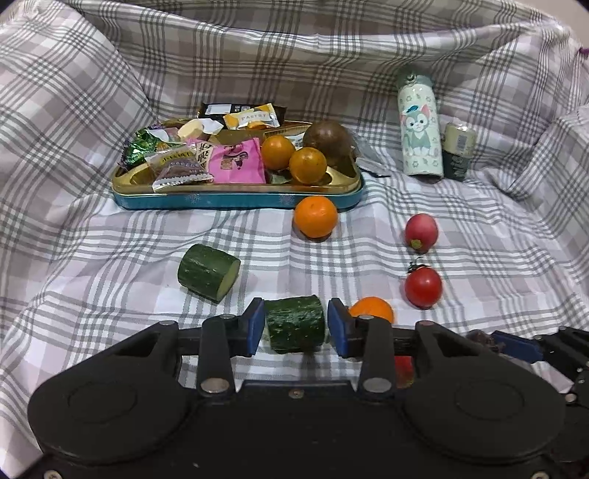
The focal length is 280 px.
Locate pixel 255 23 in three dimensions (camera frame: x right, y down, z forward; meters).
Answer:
(-0.065, -0.337, 0.324)

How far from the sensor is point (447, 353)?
0.078 meters

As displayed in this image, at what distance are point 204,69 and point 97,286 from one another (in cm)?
35.3

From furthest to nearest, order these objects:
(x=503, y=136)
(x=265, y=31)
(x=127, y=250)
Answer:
(x=503, y=136), (x=265, y=31), (x=127, y=250)

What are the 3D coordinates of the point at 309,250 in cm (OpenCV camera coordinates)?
(1.1, 1.0, 25.6)

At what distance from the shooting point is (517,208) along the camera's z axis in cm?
35.4

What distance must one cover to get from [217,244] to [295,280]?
0.081 meters

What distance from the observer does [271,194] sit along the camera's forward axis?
27.7 cm

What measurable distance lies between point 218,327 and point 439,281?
18.8 cm

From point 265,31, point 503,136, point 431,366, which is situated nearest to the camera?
point 431,366

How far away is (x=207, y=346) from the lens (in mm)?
78

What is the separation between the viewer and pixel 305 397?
5.7cm

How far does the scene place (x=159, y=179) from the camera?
9.48 inches

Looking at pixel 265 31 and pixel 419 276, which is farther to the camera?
pixel 265 31

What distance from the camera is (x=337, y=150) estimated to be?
311mm

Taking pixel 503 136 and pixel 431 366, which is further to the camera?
pixel 503 136

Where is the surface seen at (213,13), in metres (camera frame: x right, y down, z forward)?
(-0.132, -0.359, 0.308)

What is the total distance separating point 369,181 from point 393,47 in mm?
216

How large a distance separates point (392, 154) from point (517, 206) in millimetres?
247

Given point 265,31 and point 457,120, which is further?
point 457,120

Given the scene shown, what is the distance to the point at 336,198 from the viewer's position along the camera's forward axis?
0.932 feet

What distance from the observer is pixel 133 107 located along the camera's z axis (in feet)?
1.110

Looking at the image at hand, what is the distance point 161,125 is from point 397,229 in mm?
375
